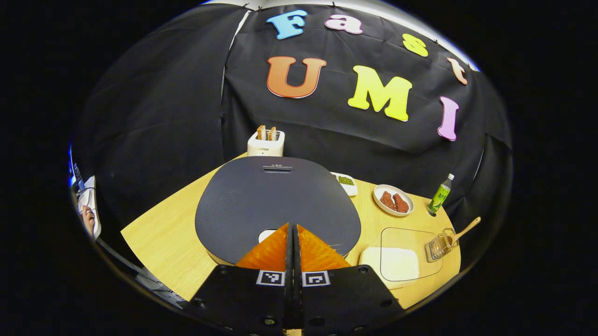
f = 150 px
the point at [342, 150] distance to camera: 78.6 centimeters
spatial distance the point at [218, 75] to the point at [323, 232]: 96.4 centimeters
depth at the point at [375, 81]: 58.2 centimeters
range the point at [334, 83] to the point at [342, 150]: 42.6 centimeters
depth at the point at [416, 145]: 63.8 centimeters
